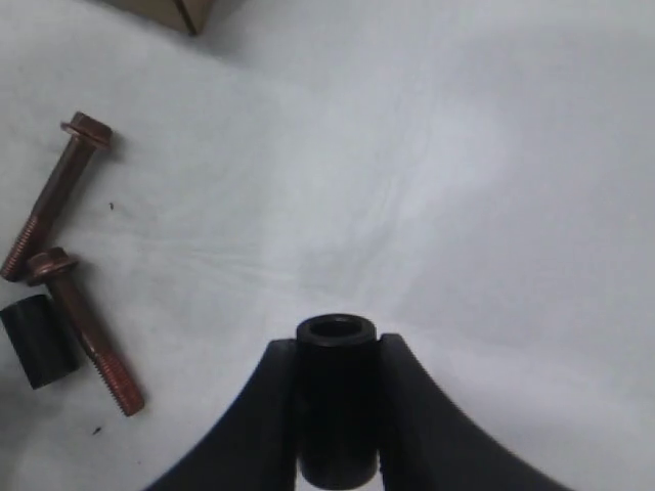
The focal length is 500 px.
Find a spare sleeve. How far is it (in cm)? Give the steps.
Position in the image: (35, 337)
Edge pixels: (22, 300), (59, 378)
Size in the image = sqrt((59 - 22)^2 + (378 - 300)^2) = 86 px
Physical size: about 3.4 cm
Distance from the camera = focal length * physical size / size in the image = 500 * 3.4 / 86 = 19.8 cm
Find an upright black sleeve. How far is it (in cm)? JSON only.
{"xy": [337, 399], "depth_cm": 10.2}
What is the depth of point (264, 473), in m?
0.070
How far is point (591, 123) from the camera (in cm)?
22.1
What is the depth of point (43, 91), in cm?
21.4
